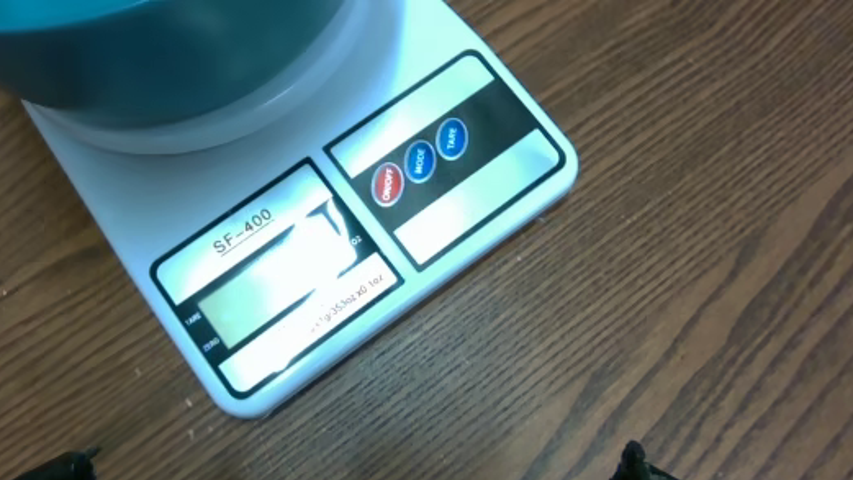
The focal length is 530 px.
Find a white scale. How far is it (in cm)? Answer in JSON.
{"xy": [367, 172], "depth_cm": 18.6}
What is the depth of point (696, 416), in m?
0.174
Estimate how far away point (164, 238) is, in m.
0.181
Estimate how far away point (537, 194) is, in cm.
18.5
